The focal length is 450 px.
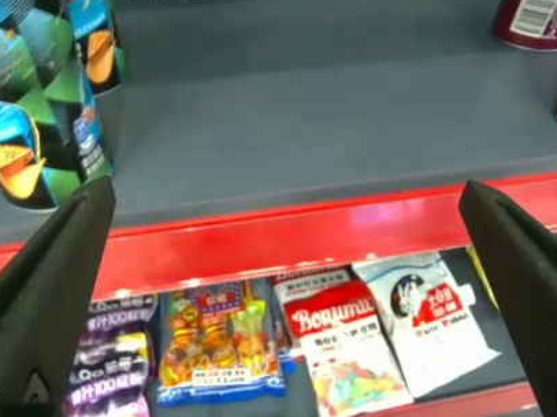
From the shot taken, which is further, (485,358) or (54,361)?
(485,358)

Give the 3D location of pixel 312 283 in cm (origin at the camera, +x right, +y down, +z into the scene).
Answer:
(5.0, 11.4, 68.1)

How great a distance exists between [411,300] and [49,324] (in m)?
0.635

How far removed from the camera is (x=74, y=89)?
0.220 m

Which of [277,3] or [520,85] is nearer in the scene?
[520,85]

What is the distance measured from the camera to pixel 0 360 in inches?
2.72

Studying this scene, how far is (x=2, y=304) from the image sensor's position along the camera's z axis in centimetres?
8.1

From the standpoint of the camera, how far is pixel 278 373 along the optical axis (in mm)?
600

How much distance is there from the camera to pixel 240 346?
615mm

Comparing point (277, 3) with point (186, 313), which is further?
point (186, 313)

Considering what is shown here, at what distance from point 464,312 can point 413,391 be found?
0.140 meters

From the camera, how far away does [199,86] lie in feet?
1.140

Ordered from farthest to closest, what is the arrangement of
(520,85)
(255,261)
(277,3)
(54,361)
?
1. (277,3)
2. (520,85)
3. (255,261)
4. (54,361)

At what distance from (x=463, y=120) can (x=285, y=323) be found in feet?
1.413

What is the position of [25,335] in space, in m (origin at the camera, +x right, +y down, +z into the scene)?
(-0.044, 0.022, 0.075)

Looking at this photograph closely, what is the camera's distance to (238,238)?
0.845 feet

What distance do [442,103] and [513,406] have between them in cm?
50.6

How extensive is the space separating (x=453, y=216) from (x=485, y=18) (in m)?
0.266

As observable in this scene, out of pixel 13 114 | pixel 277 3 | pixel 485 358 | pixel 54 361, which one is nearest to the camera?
pixel 54 361

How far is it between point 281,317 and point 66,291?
1.942 ft

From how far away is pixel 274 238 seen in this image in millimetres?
262

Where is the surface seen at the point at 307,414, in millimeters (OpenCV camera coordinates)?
(37, 272, 586)

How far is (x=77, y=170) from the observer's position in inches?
9.42
